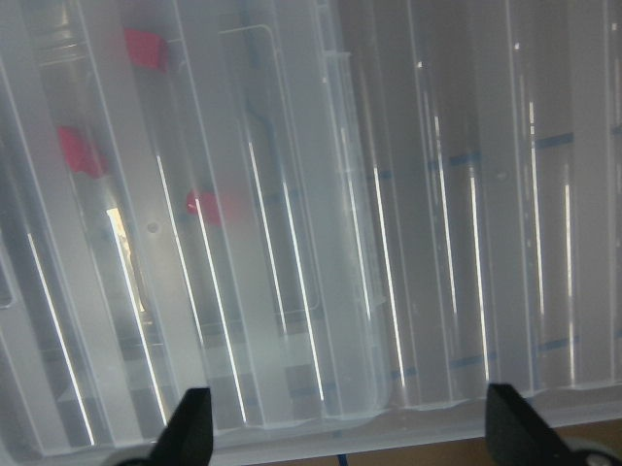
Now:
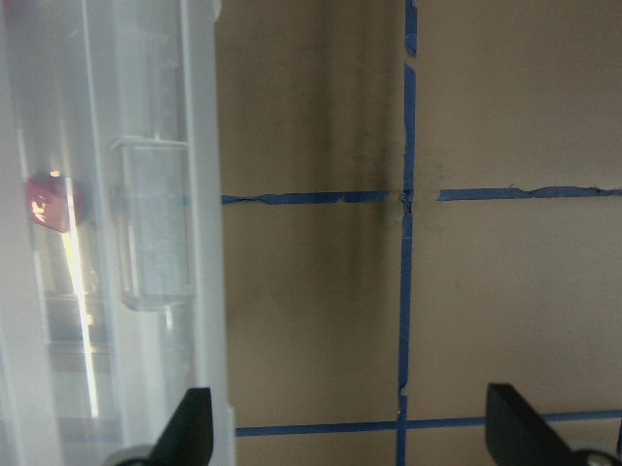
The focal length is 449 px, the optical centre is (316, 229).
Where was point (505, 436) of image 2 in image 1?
on the gripper
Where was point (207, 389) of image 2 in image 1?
on the gripper
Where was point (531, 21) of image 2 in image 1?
out of view
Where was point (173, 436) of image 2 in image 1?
on the gripper
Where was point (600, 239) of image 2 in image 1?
out of view
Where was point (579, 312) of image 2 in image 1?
out of view
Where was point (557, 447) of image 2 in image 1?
on the gripper
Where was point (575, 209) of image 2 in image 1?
out of view
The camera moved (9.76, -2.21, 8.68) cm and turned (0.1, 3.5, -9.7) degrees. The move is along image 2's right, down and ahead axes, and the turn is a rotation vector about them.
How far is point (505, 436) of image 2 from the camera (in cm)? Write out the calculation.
Match in image 1: it moves with the camera, so can't triangulate
Depth ≈ 13.1 cm
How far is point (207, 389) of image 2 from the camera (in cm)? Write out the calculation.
Match in image 1: it moves with the camera, so can't triangulate
Depth ≈ 14.4 cm
